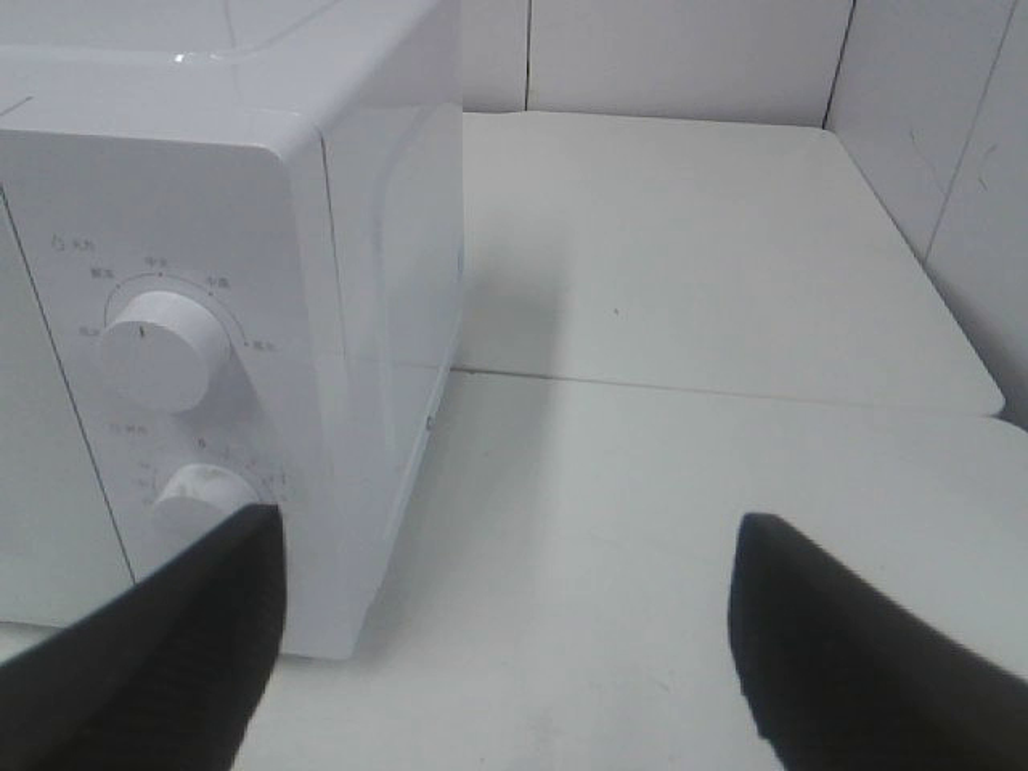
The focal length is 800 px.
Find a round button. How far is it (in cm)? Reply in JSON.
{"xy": [166, 346], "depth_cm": 25.6}
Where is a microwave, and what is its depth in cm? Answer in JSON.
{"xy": [233, 208], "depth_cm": 24.5}
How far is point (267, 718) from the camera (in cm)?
35.3
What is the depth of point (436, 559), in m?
0.427
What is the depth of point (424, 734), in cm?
34.8
